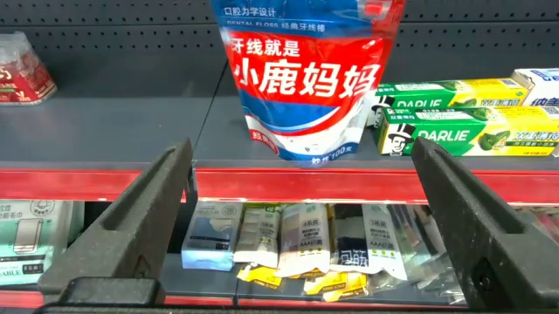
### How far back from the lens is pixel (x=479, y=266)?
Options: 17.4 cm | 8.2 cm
8.2 cm

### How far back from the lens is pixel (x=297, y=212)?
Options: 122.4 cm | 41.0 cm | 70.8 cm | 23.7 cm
70.8 cm

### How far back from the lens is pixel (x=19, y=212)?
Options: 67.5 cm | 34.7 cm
67.5 cm

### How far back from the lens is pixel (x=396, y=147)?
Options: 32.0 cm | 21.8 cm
32.0 cm

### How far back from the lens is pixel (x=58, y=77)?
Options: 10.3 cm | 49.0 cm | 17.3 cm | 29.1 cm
49.0 cm

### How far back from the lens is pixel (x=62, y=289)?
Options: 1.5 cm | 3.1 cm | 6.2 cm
6.2 cm

